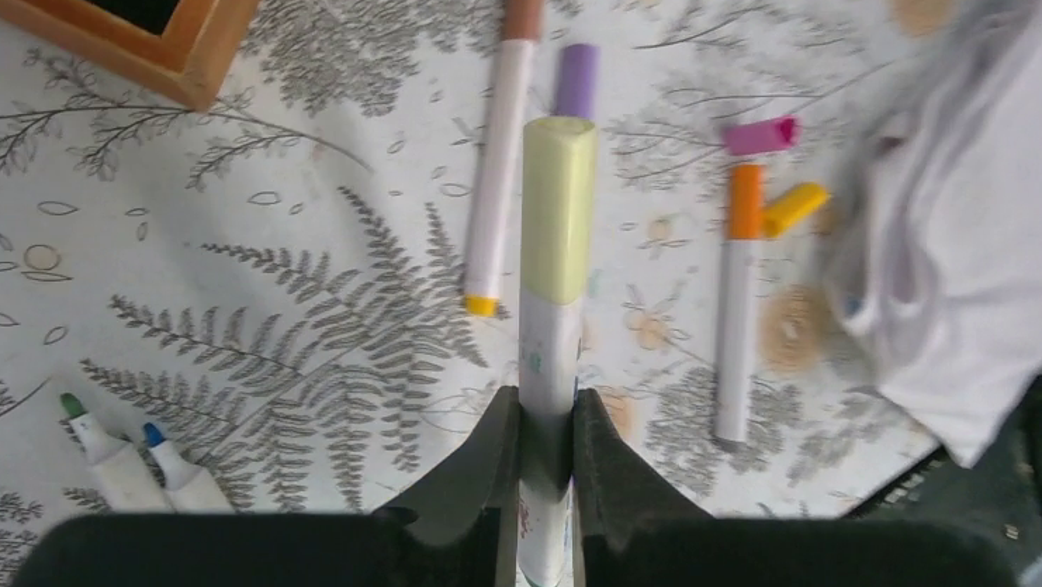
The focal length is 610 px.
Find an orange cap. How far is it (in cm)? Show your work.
Location: (747, 172)
Edge pixels: (744, 237), (748, 164)
Apparent size = √((748 - 744)² + (237 - 164)²) = 73 px
True size ≈ 3.0 cm
Depth = focal length × true size / apparent size = 610 × 3.0 / 73 = 25.1 cm
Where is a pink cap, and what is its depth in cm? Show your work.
Location: (764, 137)
Edge pixels: (725, 145), (797, 130)
Apparent size = √((797 - 725)² + (145 - 130)²) = 74 px
True size ≈ 2.9 cm
Depth = focal length × true size / apparent size = 610 × 2.9 / 74 = 23.9 cm
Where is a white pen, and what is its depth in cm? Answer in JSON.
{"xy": [557, 137], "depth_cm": 9.6}
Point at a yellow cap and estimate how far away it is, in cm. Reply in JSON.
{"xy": [806, 197], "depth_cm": 26.0}
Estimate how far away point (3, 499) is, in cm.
16.8
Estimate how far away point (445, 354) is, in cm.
21.4
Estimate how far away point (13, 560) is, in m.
0.171
